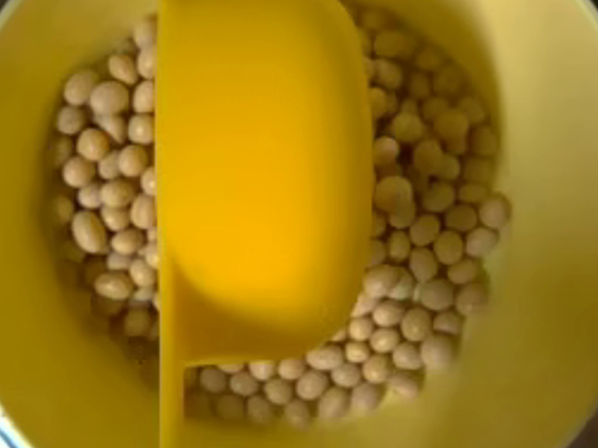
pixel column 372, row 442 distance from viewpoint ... 0.162 m.
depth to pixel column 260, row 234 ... 0.100 m.
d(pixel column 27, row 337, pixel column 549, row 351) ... 0.096 m.
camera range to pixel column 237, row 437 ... 0.167 m.
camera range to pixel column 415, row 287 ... 0.172 m.
